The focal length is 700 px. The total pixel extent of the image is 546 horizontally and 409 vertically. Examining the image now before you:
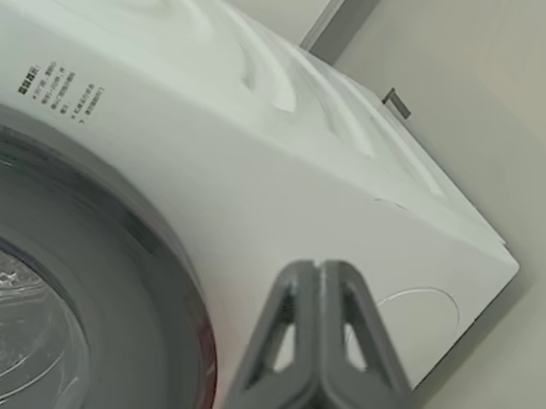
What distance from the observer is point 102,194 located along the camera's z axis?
16.23 inches

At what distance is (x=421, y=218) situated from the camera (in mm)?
510

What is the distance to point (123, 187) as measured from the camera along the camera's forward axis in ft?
1.412

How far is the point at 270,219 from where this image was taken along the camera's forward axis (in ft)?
1.599

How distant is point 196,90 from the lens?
0.441 m

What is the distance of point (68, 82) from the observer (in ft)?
1.363

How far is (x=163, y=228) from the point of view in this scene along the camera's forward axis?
1.467ft

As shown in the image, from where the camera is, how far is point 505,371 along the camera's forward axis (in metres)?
0.595
